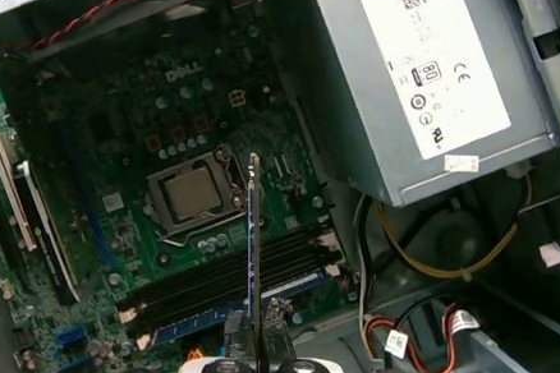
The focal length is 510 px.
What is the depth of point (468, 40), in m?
0.22
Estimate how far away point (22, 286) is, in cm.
36.4
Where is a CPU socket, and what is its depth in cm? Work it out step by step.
Position in the image: (194, 193)
Opposite edges: (151, 214), (241, 176)
Span in pixels = sqrt((241 - 151)^2 + (214 - 176)^2) = 98 px
Actual span ≈ 6.9 cm
Distance = focal length * actual span / span in pixels = 510 * 6.9 / 98 = 35.9 cm
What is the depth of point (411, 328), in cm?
37.3
